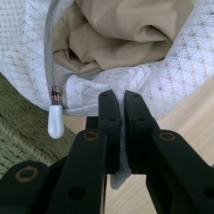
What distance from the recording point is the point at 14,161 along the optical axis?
0.835 ft

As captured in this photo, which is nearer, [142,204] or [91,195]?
[91,195]

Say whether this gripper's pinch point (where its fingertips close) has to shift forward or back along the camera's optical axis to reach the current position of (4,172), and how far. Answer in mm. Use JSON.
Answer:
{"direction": "forward", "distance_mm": 143}

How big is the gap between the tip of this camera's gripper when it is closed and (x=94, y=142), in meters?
0.044

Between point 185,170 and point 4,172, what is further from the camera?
point 4,172

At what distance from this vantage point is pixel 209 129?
264 mm

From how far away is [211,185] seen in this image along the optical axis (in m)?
0.052

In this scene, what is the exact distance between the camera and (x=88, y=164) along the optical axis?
0.060 meters

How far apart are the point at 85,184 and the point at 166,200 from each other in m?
0.034

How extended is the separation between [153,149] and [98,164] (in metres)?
0.024

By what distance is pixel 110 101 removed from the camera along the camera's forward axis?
0.103 m

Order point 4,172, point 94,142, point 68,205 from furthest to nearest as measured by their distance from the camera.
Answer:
1. point 4,172
2. point 94,142
3. point 68,205

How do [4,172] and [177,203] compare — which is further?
[4,172]

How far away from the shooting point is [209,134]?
10.42 inches

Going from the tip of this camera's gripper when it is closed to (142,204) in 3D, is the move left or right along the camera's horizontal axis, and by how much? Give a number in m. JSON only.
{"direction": "right", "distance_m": 0.040}

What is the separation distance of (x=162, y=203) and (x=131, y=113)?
3.8 cm

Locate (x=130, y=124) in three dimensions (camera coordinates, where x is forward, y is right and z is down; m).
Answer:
(0.085, 0.010, 0.008)

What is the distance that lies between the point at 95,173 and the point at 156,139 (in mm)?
29

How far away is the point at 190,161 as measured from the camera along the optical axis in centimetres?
6.2

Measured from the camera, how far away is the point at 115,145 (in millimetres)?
85

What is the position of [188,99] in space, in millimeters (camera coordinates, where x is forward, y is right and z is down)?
(257, 108, -10)

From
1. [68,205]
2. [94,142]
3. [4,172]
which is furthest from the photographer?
[4,172]

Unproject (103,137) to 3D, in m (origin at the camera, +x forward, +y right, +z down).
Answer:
(0.073, -0.002, 0.012)

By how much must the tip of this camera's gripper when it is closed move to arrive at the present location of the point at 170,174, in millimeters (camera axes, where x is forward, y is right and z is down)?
(-52, 10, 19)

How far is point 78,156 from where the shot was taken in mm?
64
